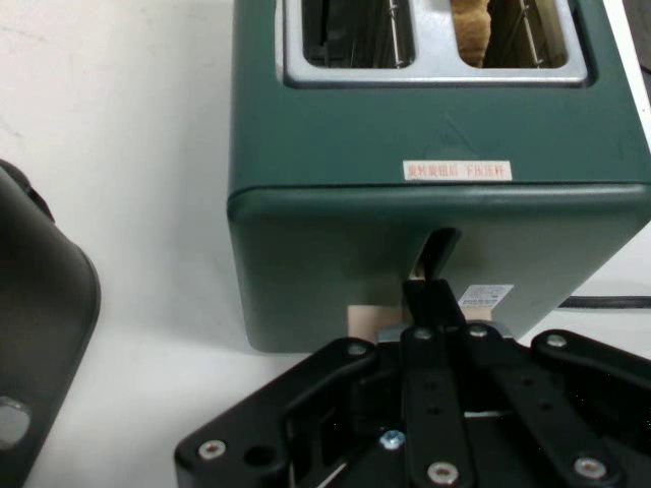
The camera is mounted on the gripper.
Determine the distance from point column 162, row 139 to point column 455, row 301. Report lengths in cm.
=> 23.7 cm
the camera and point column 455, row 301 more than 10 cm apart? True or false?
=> true
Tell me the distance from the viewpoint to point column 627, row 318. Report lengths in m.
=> 0.334 m
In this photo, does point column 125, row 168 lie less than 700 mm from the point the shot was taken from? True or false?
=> true
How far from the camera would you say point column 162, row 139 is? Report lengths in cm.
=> 36.1 cm
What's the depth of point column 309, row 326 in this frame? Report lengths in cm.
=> 26.6 cm
